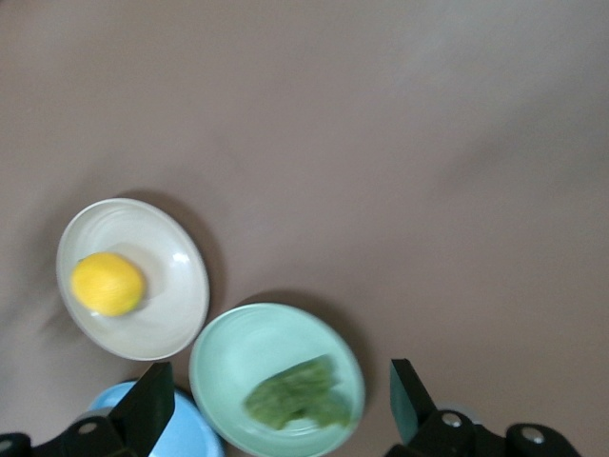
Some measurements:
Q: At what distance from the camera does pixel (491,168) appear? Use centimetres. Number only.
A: 33.4
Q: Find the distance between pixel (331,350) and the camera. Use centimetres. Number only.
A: 37.8
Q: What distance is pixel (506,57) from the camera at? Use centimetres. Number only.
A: 31.3
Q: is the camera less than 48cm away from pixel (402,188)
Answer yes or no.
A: Yes
